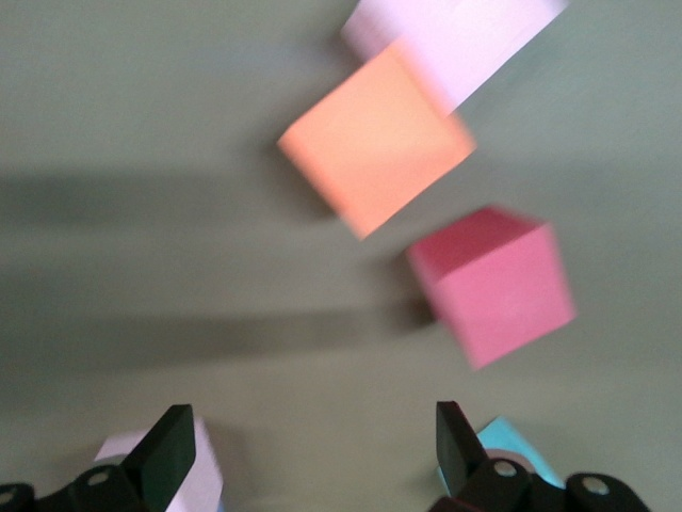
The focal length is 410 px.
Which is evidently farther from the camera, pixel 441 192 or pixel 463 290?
pixel 441 192

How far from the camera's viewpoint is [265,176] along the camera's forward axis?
23.6 centimetres

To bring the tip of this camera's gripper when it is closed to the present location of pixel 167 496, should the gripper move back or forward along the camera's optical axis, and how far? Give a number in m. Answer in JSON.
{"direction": "back", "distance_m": 0.039}

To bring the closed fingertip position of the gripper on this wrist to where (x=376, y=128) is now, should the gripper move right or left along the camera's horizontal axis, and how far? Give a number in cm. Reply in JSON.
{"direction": "right", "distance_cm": 2.5}

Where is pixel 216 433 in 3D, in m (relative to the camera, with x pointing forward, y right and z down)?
(0.283, -0.088, 0.121)

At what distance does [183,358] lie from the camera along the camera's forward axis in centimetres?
26.3

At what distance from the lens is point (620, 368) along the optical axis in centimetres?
31.2

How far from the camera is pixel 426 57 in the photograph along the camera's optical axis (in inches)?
6.86

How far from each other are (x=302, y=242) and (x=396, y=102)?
105mm

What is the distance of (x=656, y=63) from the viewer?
245 mm

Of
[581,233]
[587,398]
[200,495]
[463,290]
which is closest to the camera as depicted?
[463,290]

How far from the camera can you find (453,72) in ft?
0.584

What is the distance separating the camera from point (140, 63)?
8.30 inches

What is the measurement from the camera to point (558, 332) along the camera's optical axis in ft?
0.967

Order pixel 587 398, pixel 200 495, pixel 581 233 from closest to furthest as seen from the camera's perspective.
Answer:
1. pixel 200 495
2. pixel 581 233
3. pixel 587 398

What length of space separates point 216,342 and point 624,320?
289 mm

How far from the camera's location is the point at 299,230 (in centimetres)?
24.8

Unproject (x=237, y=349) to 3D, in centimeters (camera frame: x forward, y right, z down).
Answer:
(26.6, -6.9, 5.9)

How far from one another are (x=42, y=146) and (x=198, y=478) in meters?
0.213

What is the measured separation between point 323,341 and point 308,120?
0.150 metres

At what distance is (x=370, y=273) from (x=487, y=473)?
0.166 metres

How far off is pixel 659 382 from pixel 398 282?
0.769 ft

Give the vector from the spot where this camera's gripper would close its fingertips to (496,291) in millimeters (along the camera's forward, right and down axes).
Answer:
(48, 89, -42)

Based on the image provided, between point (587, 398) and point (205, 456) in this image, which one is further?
point (587, 398)

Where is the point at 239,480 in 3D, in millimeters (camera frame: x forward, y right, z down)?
(298, -76, 162)

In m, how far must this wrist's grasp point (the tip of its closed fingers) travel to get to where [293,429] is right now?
0.143
